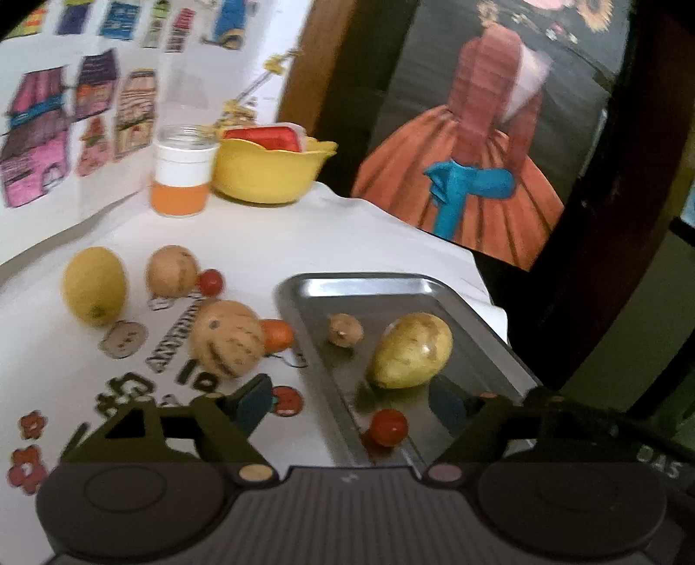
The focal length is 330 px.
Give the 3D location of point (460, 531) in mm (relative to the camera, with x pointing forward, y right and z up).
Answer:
(42, 19, -39)

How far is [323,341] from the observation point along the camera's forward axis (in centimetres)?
26.1

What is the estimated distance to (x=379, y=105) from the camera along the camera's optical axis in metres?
0.68

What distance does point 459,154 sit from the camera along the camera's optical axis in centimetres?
73.3

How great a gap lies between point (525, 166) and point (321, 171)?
0.56 m

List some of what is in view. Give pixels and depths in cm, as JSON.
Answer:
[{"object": "small brown nut-like fruit", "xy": [345, 330], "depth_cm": 24.8}, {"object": "yellow bowl", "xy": [269, 170], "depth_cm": 39.1}, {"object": "white-and-orange jar", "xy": [180, 176], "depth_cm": 32.2}, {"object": "small orange fruit", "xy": [278, 335], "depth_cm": 22.4}, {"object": "red cherry tomato", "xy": [388, 427], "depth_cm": 18.6}, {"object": "steel tray", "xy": [356, 283], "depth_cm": 33.1}]

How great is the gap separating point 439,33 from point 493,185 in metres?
0.43

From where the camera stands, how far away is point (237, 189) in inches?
16.23

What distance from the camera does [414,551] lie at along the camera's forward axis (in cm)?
3.8

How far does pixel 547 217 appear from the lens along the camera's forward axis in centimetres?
79.9

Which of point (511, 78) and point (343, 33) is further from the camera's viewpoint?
point (511, 78)

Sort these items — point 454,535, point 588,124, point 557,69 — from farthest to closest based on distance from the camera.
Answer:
point 588,124 > point 557,69 > point 454,535

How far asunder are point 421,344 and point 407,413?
52mm

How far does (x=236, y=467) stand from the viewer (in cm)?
6.0

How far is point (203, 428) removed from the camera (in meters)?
0.08

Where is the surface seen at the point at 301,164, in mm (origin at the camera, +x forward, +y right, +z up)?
(404, -66, 185)

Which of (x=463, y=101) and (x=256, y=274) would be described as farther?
(x=463, y=101)

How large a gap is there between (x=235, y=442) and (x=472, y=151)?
85.1cm
